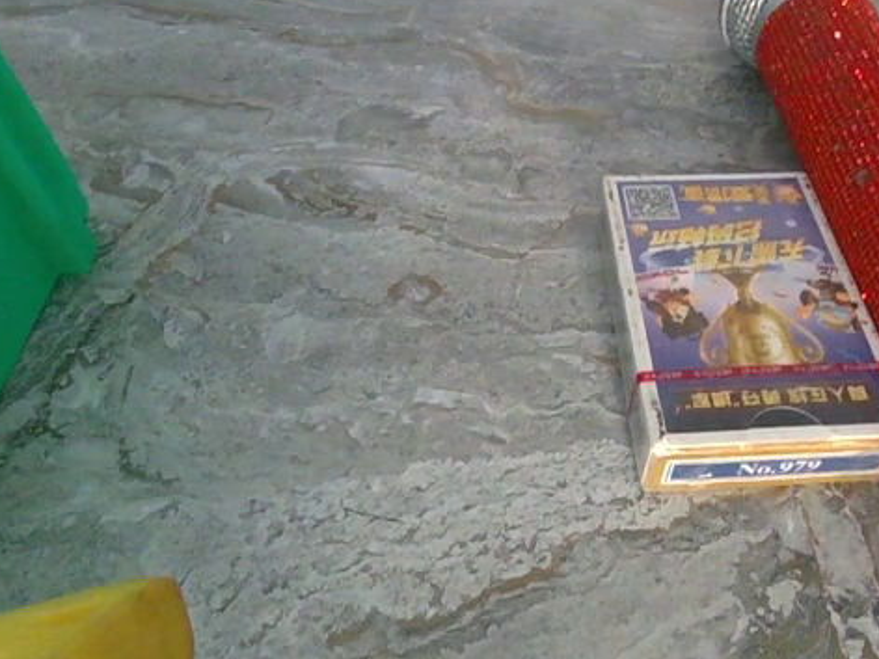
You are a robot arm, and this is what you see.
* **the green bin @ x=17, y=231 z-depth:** 0.18 m.
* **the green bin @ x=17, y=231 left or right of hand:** Left.
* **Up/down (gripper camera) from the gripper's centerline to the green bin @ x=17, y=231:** Up.
